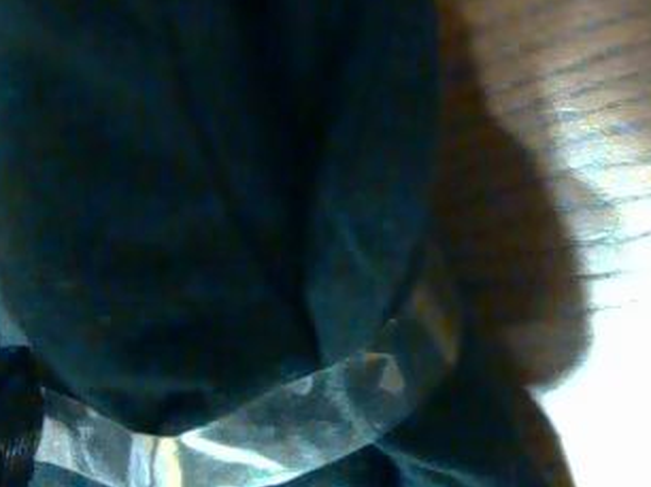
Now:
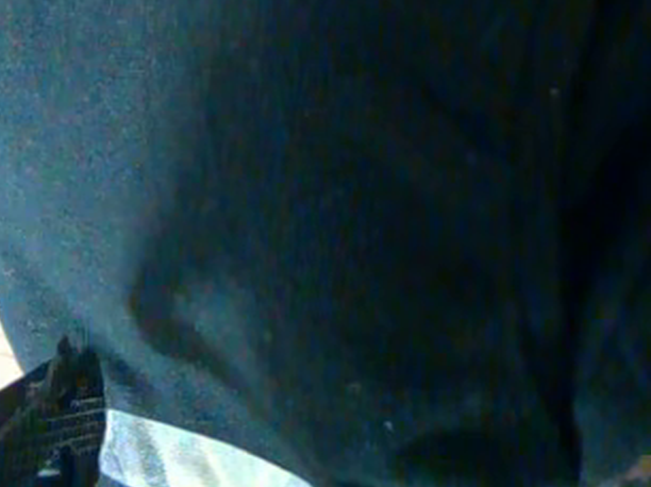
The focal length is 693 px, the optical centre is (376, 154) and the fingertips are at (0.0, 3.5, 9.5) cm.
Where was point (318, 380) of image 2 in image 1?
[36, 287]
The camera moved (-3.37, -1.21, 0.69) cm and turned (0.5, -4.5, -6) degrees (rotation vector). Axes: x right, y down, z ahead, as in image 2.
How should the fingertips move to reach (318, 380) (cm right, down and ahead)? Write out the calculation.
Match in image 1: (36, 287)
Lens distortion: small
Without the rotation = (36, 287) rotated by (-0.5, 4.5, 6) degrees = (89, 256)
Shift in x = 89 − 318 = -229 px
Pixels from centre = 89 − 376 = -287 px
Depth = (focal length × move right − pixels from centre × move ahead) / shift = (693 × (-3.37) − (-287) × 0.69) / (-229) = (-2335.41 − (-198.03)) / (-229) = -2137.38 / (-229) = 9.3 cm
Right of the camera = (x − centre x) × depth / focal length = (318 − 376) × 9.3 / 693 = -0.8 cm
Down from the camera = (y − centre y) × depth / focal length = (380 − 154) × 9.3 / 693 = 3.0 cm
From the fingertips = (right, down, depth) − fingertips = (-0.8, 3.0, 9.3) − (0.0, 3.5, 9.5) = (-0.8, -0.5, -0.2) cm
Would the fingertips close on that exact spot? yes
